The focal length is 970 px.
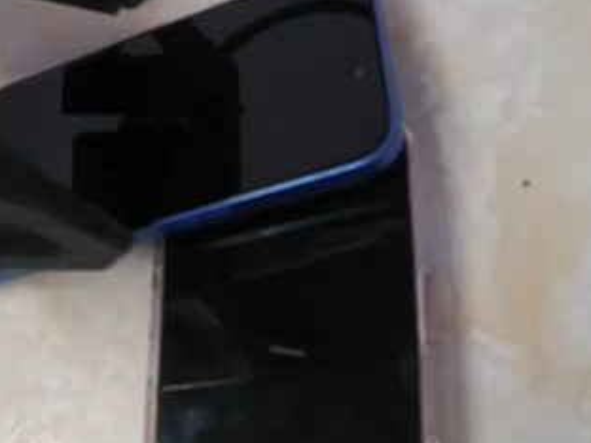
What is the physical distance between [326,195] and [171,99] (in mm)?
55

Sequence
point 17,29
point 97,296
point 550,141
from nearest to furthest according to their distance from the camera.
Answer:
point 550,141 < point 97,296 < point 17,29

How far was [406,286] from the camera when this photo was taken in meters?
0.239

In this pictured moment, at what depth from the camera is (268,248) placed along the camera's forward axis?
255mm

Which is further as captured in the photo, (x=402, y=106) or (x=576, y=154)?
(x=402, y=106)

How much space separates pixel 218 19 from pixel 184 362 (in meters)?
0.100

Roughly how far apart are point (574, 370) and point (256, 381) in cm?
7.8

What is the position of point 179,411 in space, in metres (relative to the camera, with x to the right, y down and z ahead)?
(-0.030, 0.049, 0.246)

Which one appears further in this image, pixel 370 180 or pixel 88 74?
pixel 88 74

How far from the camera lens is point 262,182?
247 millimetres

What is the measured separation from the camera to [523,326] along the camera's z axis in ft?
0.772

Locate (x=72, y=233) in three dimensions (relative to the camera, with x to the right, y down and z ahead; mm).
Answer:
(-54, 3, 229)

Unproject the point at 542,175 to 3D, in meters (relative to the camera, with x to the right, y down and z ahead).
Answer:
(0.064, -0.012, 0.248)

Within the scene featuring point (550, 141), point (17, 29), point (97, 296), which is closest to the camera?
point (550, 141)

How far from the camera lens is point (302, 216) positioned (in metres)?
0.255

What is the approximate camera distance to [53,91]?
0.290 metres

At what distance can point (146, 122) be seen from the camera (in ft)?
0.892

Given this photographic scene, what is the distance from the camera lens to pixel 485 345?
237 mm

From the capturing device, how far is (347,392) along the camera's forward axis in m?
0.234

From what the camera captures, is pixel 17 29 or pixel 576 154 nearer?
pixel 576 154

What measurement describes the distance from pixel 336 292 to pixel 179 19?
0.113 m

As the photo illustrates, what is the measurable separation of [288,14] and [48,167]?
0.083 meters

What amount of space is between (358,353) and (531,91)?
8.5cm
